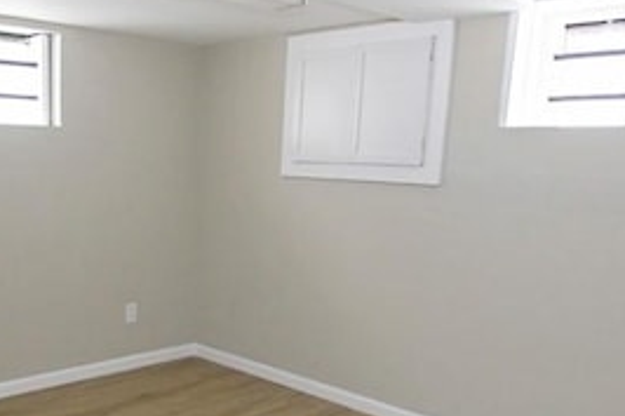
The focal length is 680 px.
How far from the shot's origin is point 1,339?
12.2 feet

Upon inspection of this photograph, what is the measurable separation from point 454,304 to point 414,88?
1.17 metres

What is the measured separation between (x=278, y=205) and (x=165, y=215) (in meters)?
0.82

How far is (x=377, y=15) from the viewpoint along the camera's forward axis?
379cm

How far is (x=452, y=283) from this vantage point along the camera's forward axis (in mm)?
3768

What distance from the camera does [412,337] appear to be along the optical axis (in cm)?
389

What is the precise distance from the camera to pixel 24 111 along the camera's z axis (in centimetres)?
392

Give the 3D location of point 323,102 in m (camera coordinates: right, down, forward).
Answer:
(0.03, -0.62, 4.26)

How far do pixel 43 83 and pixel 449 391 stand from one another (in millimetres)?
2941

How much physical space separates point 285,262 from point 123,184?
1.18 m

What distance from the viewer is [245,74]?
15.2ft

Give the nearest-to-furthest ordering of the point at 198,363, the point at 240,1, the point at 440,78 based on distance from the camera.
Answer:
the point at 240,1 < the point at 440,78 < the point at 198,363

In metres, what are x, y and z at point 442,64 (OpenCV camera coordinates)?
(0.63, -0.72, 3.82)

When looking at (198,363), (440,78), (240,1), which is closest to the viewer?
(240,1)

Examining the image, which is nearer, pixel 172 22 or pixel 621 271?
pixel 621 271

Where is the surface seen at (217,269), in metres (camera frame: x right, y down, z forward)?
(-0.70, 0.44, 4.82)

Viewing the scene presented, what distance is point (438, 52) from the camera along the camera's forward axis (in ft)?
12.6

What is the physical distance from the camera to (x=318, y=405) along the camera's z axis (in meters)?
4.10

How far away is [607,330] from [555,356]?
0.26 m

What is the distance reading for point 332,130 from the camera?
4218 mm

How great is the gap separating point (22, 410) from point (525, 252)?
2.81 m

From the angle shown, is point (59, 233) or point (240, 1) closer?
point (240, 1)

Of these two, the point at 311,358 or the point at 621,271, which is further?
the point at 311,358
